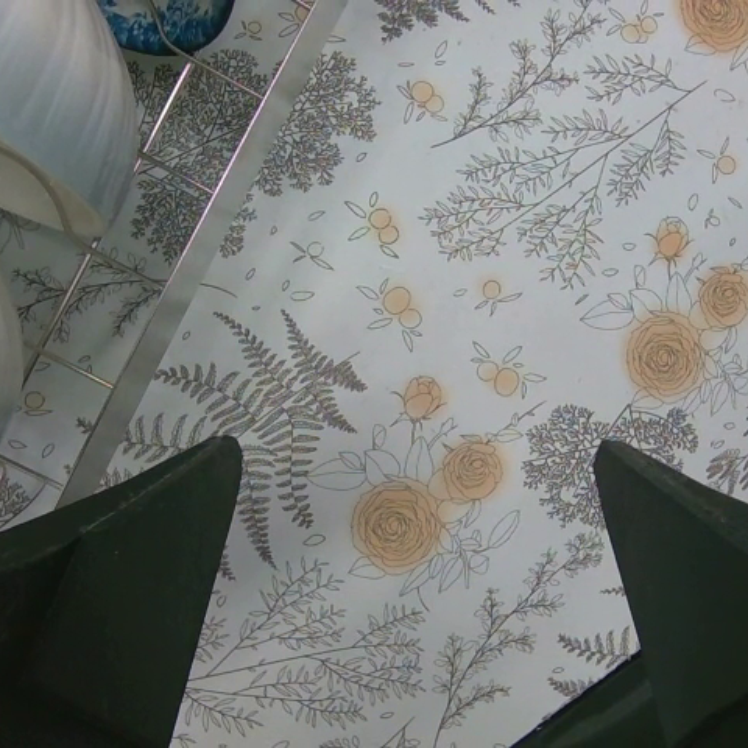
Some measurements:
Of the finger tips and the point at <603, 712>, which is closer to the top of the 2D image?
The finger tips are closer to the top edge than the point at <603, 712>.
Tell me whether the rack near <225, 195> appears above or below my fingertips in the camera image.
In the camera image, the rack near <225, 195> is above the fingertips.
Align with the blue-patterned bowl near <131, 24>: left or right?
Hmm, left.
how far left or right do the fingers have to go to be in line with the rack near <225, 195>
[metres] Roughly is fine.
Roughly 0.06 m to the left.
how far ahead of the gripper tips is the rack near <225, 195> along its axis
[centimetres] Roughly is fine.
Looks like 8 cm.
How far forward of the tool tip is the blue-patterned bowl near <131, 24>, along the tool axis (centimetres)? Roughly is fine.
16 cm ahead.
